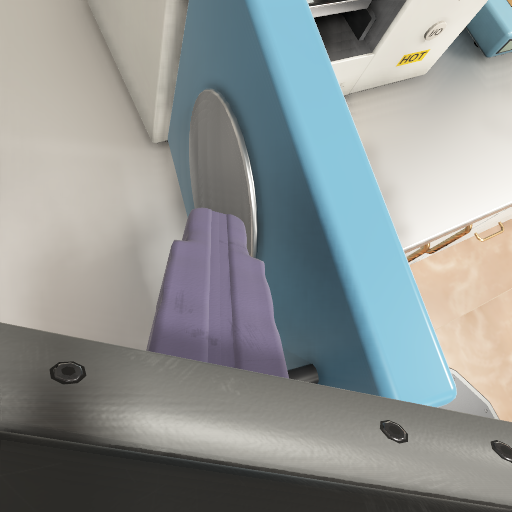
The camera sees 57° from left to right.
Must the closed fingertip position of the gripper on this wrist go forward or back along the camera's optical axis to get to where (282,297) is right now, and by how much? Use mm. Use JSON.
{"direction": "forward", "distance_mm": 32}

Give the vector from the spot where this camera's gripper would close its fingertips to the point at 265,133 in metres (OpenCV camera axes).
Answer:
(0.022, -0.046, 0.017)

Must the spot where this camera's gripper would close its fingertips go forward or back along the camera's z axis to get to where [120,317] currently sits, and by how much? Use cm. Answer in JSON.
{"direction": "forward", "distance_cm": 20.7}

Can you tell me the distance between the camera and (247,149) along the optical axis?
0.741 feet

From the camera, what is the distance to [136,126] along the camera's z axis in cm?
45.8

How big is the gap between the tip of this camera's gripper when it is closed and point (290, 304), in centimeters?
5.0

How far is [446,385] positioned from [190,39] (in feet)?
0.787

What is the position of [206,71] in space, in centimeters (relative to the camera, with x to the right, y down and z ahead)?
(-2.8, -10.5, 26.5)

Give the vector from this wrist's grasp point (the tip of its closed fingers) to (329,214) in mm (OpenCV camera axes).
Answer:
(44, -8, -17)

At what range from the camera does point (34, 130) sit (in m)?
0.428

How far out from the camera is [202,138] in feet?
0.927

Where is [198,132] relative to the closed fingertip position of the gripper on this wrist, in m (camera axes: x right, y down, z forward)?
(-0.018, -0.070, 0.104)

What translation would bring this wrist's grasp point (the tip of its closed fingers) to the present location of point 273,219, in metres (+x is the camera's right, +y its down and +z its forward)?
(0.026, -0.010, 0.026)

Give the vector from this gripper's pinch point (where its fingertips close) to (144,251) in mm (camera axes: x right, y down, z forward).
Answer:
(-82, 3, 232)

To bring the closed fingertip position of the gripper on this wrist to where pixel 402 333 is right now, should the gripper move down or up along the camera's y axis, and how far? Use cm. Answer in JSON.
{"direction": "down", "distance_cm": 3.3}

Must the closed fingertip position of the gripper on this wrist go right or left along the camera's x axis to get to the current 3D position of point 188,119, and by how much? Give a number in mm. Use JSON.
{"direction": "left", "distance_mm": 29}

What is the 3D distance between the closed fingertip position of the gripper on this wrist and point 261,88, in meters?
0.069

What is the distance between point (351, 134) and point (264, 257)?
7.6cm

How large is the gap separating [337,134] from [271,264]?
0.071 metres

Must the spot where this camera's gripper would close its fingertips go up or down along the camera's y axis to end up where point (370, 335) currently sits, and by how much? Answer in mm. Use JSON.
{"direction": "down", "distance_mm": 33}
